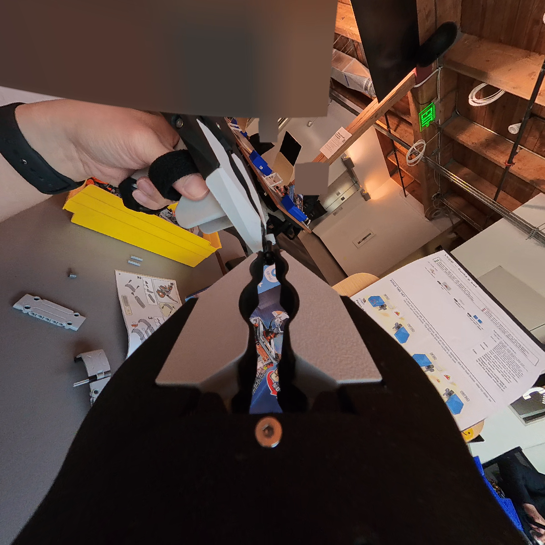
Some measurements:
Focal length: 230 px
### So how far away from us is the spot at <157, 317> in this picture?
About 41.9 centimeters.

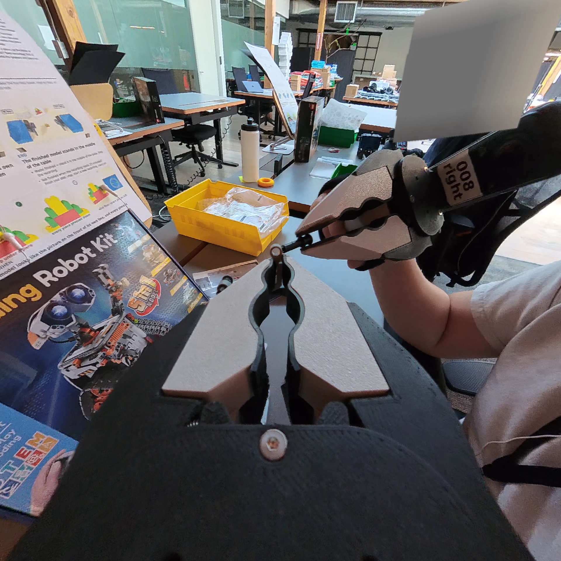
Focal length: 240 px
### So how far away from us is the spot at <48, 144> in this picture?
About 34.3 centimeters.

